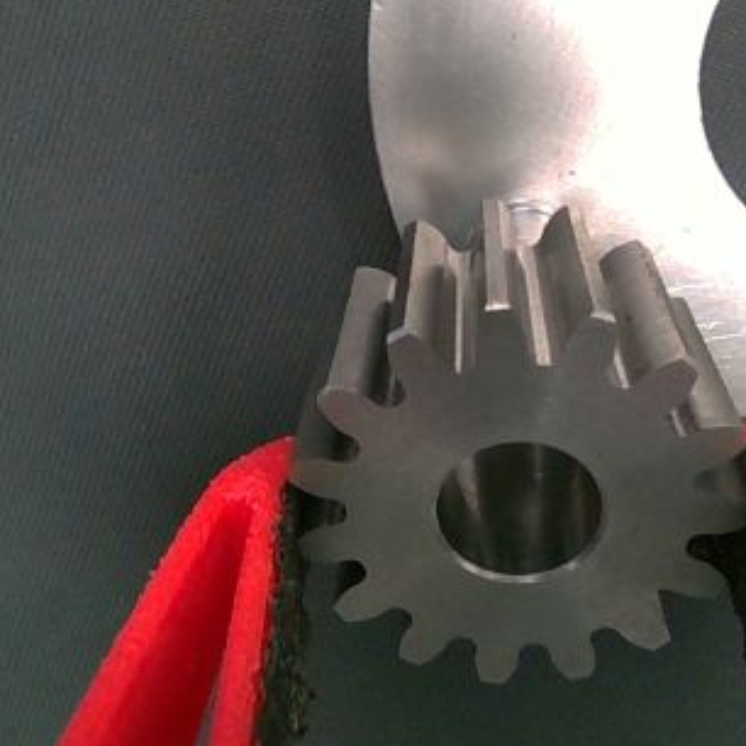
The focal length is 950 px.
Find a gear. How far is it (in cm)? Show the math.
Position in the image: (505, 488)
Endpoints: (329, 377), (737, 526)
Apparent size = sqrt((737 - 329)^2 + (526 - 377)^2) = 434 px
Physical size: about 3.9 cm
Distance = focal length * physical size / apparent size = 950 * 3.9 / 434 = 8.5 cm
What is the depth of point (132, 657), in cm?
6.8
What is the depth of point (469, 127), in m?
0.128
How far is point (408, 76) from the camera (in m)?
0.127
